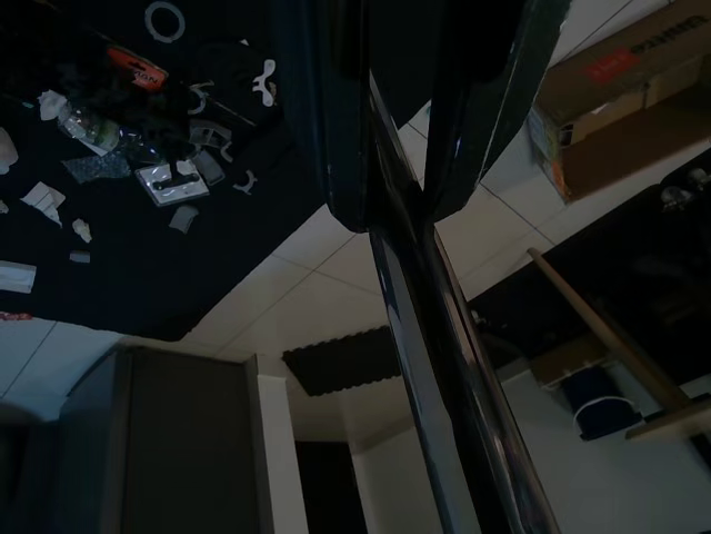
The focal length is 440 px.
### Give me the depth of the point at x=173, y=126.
76 centimeters

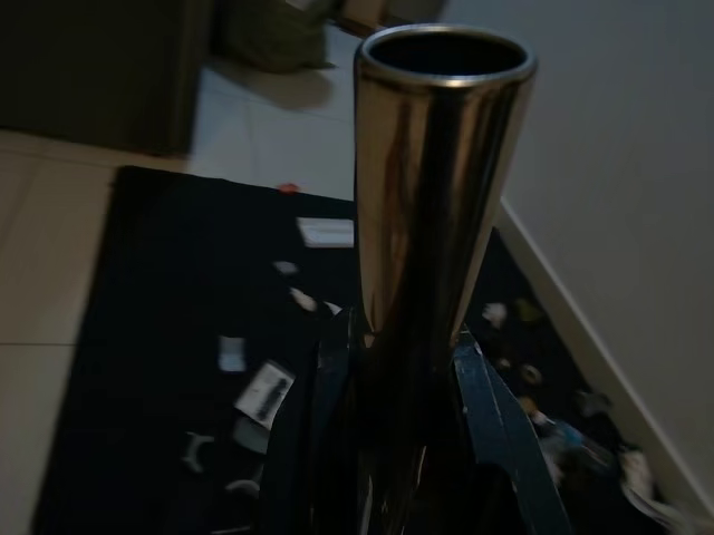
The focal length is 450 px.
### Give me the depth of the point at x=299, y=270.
101 centimeters

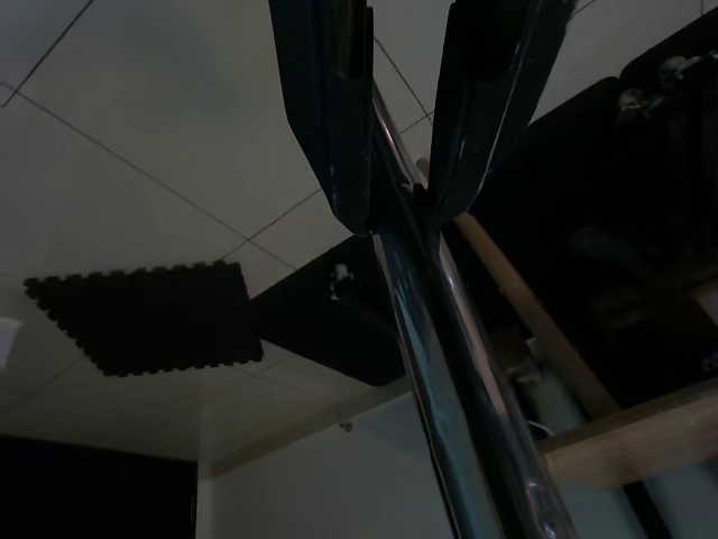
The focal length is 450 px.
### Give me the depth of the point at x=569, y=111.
91 centimeters

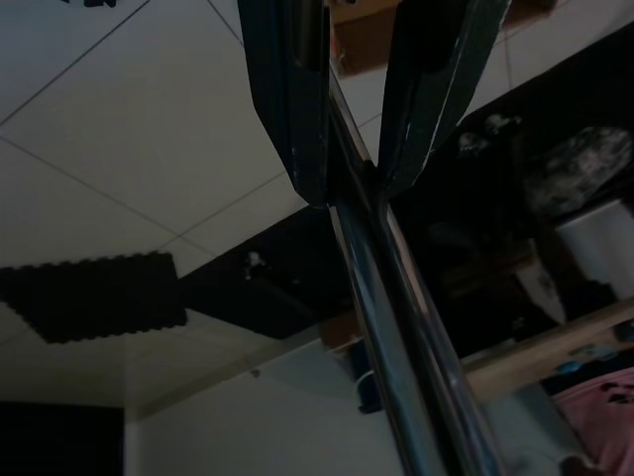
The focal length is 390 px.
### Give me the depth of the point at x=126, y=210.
101 centimeters

